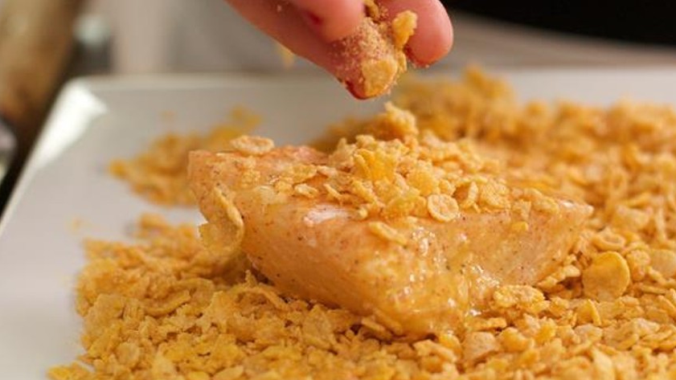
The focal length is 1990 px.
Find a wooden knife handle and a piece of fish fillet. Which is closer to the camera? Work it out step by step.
Wooden knife handle: pixel (30, 40), depth ≈ 67.3 cm
Piece of fish fillet: pixel (375, 248), depth ≈ 49.0 cm
Comparison: 49.0 < 67.3
Answer: piece of fish fillet
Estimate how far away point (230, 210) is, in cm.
50.5
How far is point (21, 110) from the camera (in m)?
0.635
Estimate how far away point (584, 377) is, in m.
0.470
